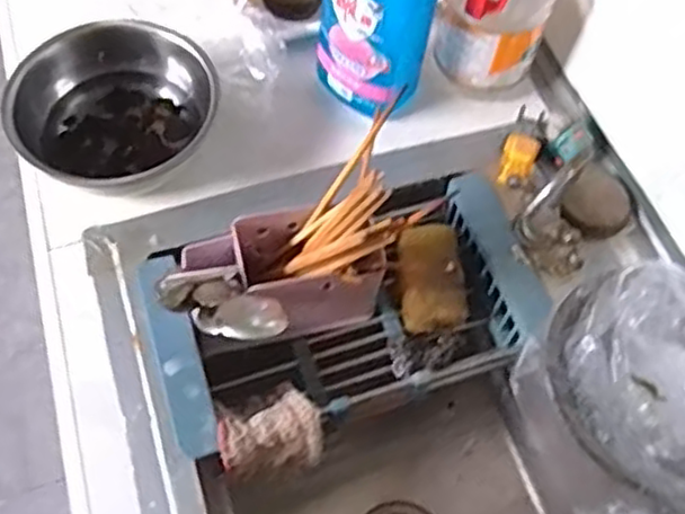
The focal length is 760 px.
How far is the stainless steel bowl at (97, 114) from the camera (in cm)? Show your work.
Opposite edges: (1, 102), (219, 102)
Real size ≈ 22.5 cm
Size in the image = 219 - 1 = 218 px
Depth = focal length * real size / size in the image = 760 * 22.5 / 218 = 78.4 cm
